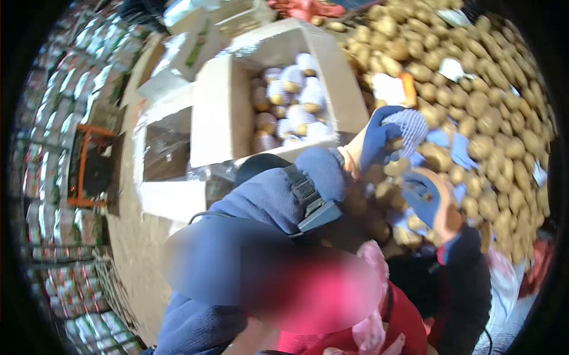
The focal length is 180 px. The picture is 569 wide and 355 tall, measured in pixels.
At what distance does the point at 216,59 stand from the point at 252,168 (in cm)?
48.0

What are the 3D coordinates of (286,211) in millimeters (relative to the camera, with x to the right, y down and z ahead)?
(2, 42, 265)

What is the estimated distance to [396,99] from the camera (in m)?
0.57

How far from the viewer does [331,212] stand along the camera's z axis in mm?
266

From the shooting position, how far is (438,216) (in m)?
0.21

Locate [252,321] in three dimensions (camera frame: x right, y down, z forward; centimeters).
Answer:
(-3.7, 16.1, 16.2)

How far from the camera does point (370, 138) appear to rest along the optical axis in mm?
255

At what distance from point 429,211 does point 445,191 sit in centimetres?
4.4

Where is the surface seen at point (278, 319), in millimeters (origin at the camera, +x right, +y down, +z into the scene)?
(-9, 170, 180)

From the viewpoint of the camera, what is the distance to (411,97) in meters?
0.46

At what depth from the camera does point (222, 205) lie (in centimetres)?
28.4

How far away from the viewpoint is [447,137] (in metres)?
0.45

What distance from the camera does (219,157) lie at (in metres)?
0.48

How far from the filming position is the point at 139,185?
67.5 cm
